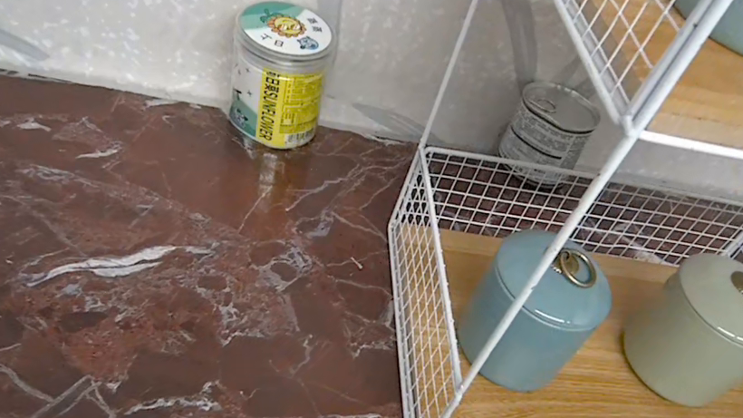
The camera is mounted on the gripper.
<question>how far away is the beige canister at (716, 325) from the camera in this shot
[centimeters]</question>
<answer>about 38.8 cm</answer>
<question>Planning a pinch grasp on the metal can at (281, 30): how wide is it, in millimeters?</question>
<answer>about 75 mm</answer>
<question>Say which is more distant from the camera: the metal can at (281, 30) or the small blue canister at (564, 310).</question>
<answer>the metal can</answer>
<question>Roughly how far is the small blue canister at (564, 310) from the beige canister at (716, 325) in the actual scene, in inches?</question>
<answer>about 4.3 in</answer>
